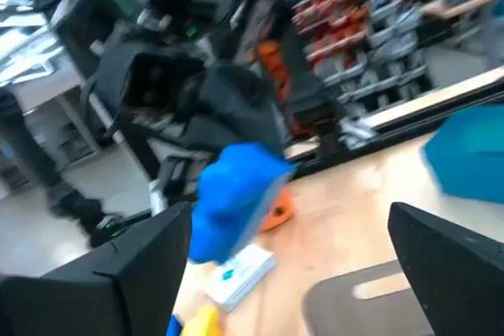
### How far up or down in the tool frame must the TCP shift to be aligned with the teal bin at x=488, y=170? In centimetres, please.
down: 7.5

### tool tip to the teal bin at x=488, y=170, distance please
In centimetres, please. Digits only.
33.3

